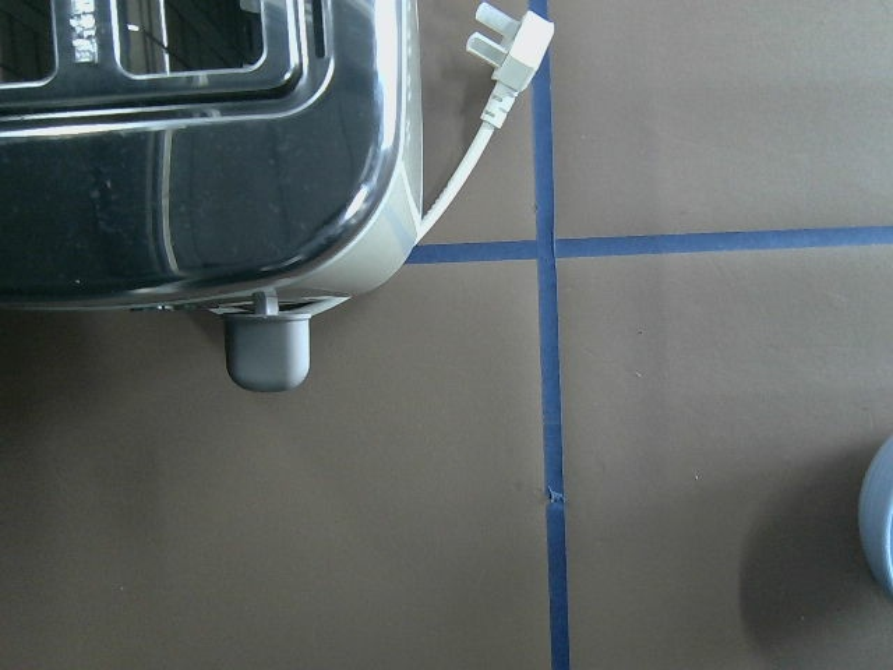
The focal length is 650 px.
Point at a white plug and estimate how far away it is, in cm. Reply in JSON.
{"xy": [516, 56], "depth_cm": 30.7}
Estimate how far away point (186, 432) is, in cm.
35.1
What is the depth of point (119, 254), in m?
0.163
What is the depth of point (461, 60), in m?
0.341
